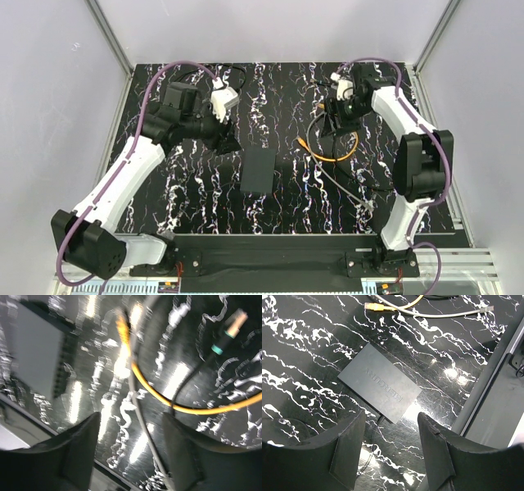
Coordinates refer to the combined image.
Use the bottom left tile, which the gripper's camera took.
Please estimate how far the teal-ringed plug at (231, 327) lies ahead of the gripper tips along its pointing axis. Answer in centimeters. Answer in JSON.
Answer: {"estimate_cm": 7.9}
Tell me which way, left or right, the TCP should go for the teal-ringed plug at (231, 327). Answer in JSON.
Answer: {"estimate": "right"}
